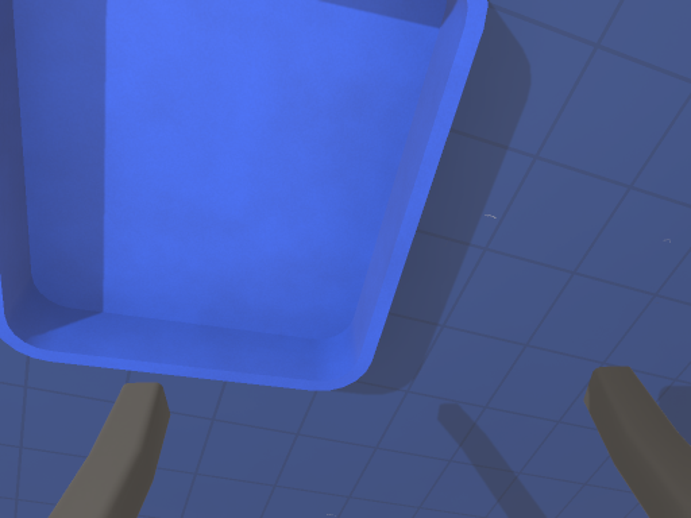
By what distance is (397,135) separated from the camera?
21.5cm

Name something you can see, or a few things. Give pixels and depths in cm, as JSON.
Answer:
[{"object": "tray", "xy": [219, 178], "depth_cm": 22.0}]

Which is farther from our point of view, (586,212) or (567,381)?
(567,381)

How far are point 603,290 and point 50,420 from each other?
0.267 metres

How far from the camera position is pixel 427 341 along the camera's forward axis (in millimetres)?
275

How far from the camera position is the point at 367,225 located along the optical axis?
0.772 feet

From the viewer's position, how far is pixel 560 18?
0.199 m

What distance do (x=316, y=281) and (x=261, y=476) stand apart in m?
0.135

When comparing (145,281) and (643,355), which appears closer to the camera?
(145,281)

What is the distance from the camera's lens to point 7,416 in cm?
28.3

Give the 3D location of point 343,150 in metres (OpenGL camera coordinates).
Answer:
(-0.001, 0.040, -0.217)

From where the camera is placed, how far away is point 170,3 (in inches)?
7.31

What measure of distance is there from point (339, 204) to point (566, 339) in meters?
0.132

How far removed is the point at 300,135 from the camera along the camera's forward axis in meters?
0.213

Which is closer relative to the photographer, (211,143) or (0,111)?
(0,111)

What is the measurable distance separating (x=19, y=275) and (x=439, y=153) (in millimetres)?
162

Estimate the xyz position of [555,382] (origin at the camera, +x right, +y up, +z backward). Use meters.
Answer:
(0.105, -0.062, -0.296)

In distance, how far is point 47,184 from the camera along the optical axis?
0.216 meters
